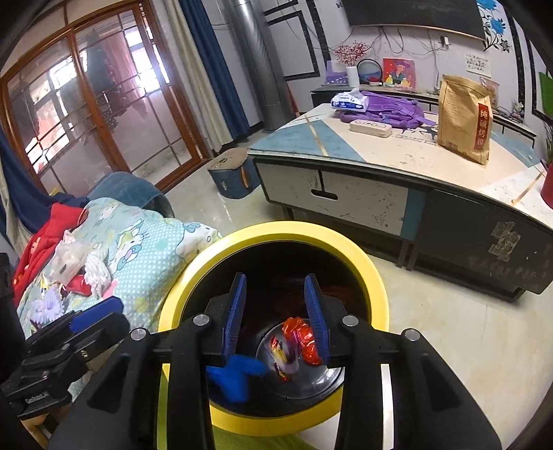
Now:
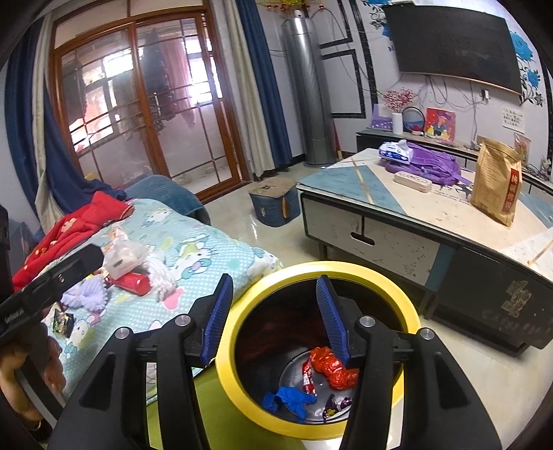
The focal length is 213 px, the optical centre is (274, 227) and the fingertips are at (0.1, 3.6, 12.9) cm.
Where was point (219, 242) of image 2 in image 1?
[151, 224]
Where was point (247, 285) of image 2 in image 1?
[181, 264]
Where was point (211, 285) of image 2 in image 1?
[140, 271]
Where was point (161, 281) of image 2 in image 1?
[94, 277]
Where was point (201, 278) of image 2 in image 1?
[131, 266]
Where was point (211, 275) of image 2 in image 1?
[139, 261]
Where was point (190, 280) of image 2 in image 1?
[122, 270]
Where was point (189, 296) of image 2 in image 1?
[122, 286]
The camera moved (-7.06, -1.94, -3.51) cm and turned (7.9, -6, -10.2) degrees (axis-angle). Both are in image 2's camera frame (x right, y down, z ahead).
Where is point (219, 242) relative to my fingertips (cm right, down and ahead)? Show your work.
Match in image 1: (151, 224)
Lens distortion: too large to triangulate
Depth ≈ 35.3 cm
Right of the camera ≈ -9.5 cm
Down from the camera ≈ 2.5 cm
From the fingertips = (right, down, depth) - fingertips = (-9.5, 2.5, 35.3) - (0.1, 3.6, 12.9) = (-9.6, -1.1, 22.4) cm
Between the fingers? no
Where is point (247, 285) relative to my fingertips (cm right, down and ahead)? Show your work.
Match in image 1: (181, 264)
Lens distortion: too large to triangulate
Depth ≈ 30.7 cm
Right of the camera ≈ -4.1 cm
Down from the camera ≈ 8.5 cm
From the fingertips = (right, down, depth) - fingertips = (-4.1, 8.5, 30.7) - (0.1, 3.6, 12.9) = (-4.2, 4.9, 17.8) cm
Between the fingers? no
